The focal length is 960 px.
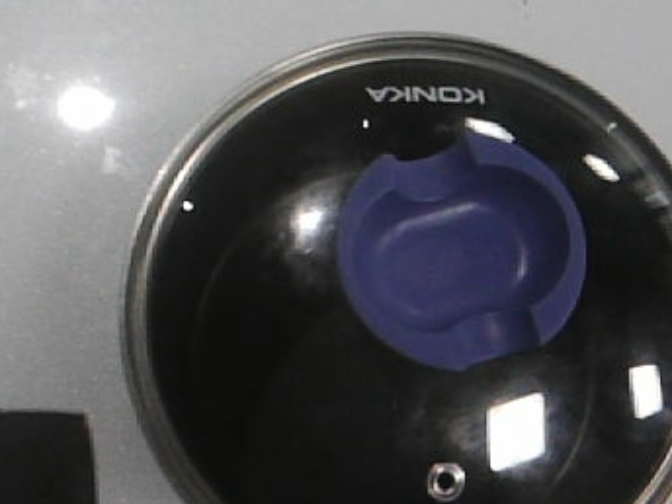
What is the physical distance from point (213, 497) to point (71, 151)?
6.85 inches

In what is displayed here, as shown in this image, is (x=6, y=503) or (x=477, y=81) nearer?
(x=6, y=503)

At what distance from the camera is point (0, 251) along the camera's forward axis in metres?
0.365

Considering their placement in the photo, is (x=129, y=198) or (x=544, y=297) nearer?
(x=544, y=297)

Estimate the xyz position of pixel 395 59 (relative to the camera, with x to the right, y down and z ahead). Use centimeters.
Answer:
(1.8, -5.9, 29.4)

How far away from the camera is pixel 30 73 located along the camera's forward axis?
38.7 cm

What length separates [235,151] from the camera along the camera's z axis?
280 millimetres

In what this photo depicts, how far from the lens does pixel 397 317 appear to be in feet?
0.729

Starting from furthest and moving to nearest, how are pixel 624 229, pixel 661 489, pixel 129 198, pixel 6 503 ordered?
pixel 129 198 > pixel 624 229 > pixel 661 489 > pixel 6 503

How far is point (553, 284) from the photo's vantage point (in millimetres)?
227

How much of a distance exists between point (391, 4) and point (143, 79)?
106 millimetres

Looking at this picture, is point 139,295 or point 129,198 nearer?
point 139,295

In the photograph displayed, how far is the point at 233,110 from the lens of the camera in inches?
11.26

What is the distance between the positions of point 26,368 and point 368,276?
178 millimetres

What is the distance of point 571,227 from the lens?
228 mm

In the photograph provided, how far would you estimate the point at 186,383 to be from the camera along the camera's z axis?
0.265m

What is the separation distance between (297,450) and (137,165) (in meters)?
0.164

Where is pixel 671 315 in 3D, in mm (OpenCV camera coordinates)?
(97, 18, 272)

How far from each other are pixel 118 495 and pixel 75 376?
0.046 meters

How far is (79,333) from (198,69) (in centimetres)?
11.5

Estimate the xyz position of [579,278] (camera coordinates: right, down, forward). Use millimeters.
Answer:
(58, 6, 226)

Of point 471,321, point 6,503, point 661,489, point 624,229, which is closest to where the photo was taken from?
point 6,503

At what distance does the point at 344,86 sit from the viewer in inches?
11.36
